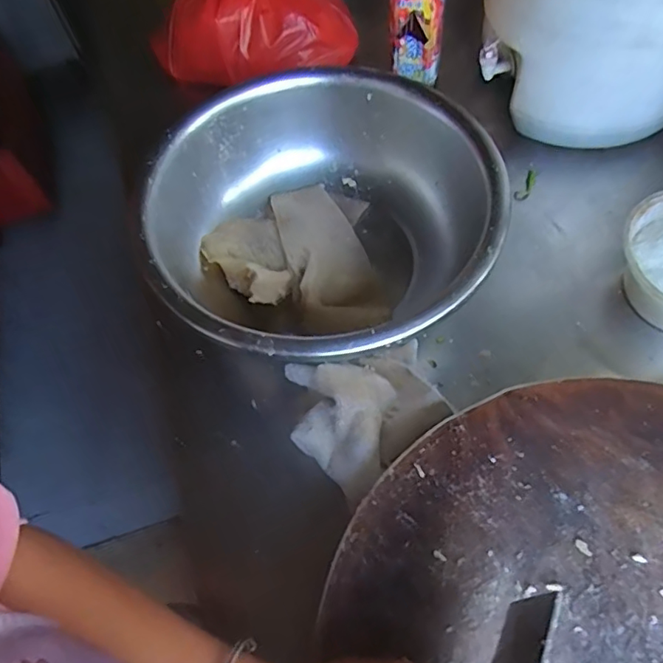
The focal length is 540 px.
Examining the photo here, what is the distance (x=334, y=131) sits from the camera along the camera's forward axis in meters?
0.67

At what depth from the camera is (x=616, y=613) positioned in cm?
39.1

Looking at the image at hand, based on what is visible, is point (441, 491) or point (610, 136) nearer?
point (441, 491)

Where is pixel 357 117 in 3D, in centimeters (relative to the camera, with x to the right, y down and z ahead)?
(3.2, -26.0, 66.0)

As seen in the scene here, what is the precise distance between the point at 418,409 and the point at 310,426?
0.10 metres

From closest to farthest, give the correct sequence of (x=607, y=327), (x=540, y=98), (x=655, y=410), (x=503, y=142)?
(x=655, y=410)
(x=607, y=327)
(x=540, y=98)
(x=503, y=142)

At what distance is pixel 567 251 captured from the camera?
64.8 cm

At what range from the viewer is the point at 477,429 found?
45.9 centimetres

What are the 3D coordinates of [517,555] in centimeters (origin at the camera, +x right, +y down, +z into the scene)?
(14.1, 17.0, 41.3)

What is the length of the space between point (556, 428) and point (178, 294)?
1.140 ft

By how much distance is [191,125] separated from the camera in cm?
60.3

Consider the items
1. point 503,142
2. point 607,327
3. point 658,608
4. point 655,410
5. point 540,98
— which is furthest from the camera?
point 503,142

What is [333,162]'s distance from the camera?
2.285 feet

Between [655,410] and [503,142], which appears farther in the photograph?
[503,142]

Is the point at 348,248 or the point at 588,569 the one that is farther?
the point at 348,248

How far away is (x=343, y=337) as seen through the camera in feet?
1.51

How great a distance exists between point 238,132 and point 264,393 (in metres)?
0.95

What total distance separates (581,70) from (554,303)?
0.863ft

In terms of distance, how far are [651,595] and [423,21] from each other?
0.68 meters

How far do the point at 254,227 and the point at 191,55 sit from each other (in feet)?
1.04

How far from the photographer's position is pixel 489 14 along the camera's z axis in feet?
2.23

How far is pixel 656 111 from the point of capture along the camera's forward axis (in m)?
0.66

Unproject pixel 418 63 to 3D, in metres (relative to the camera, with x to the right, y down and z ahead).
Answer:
(0.120, -0.372, 0.753)
